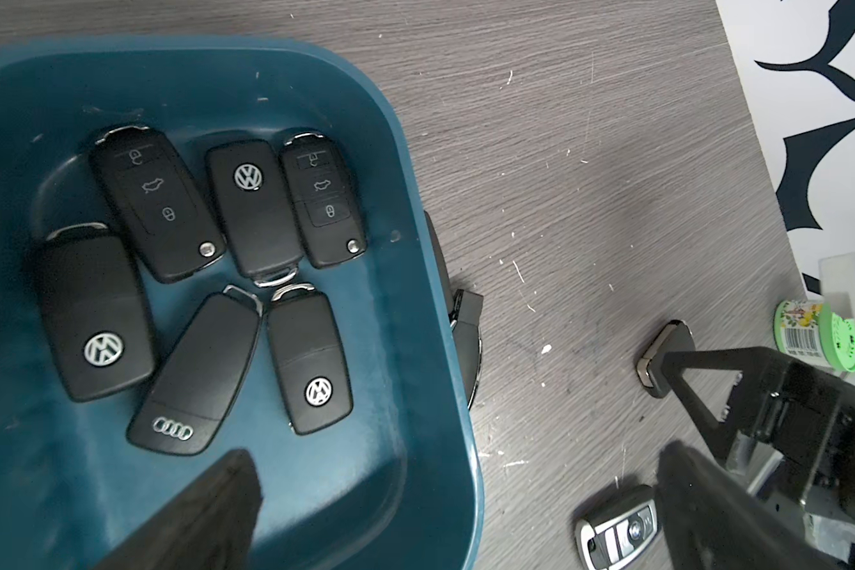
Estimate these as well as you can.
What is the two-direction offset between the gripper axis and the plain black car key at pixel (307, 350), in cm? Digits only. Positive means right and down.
-7.1, 5.8
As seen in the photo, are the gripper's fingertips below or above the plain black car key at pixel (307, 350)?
below
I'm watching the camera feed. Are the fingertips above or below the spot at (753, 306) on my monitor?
below
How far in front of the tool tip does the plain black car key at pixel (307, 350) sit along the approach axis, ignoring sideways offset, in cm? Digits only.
10.4
